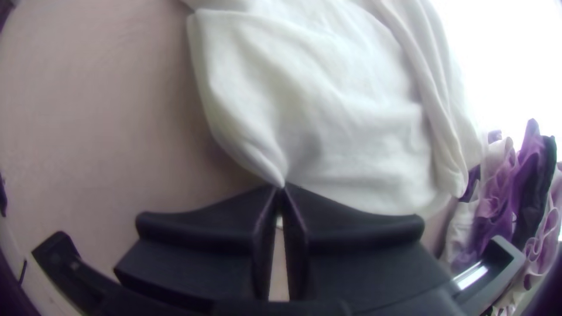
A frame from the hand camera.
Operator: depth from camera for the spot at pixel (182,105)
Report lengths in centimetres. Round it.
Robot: approximately 11 cm
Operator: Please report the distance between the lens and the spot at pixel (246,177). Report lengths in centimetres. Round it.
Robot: approximately 11 cm
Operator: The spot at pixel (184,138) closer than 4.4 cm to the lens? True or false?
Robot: false
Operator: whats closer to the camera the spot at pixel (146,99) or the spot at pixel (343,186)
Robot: the spot at pixel (146,99)
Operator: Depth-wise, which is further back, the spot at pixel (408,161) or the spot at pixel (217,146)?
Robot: the spot at pixel (408,161)
